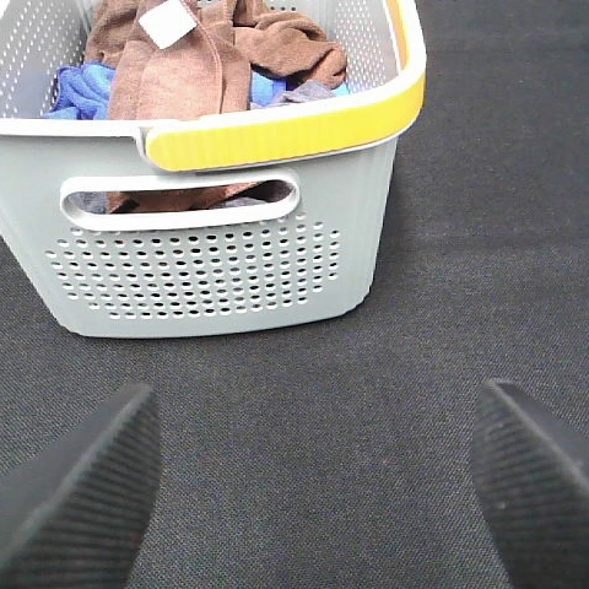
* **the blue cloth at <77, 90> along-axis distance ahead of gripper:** 40 cm.
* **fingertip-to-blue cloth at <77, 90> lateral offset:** Left by 18 cm.
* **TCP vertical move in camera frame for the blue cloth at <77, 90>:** Up.
